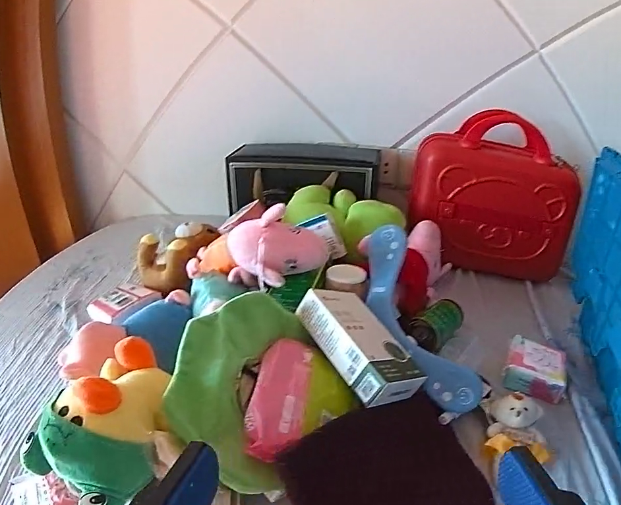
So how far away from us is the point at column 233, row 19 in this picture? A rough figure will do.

Roughly 70cm from the viewpoint.

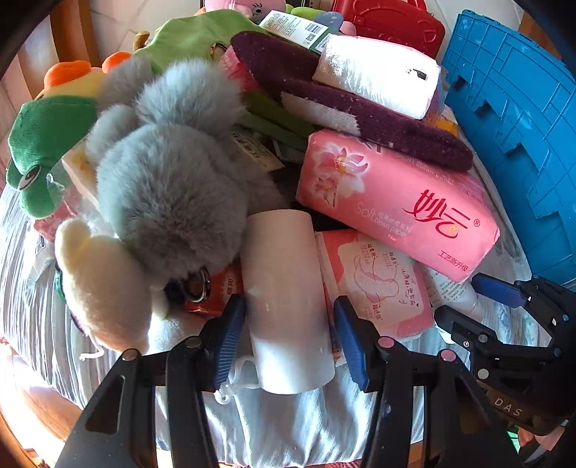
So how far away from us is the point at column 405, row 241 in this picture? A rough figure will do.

Roughly 11cm from the viewpoint.

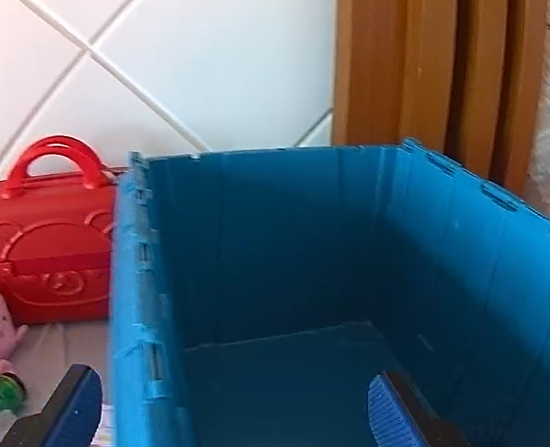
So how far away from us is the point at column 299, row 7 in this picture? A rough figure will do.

Roughly 78cm from the viewpoint.

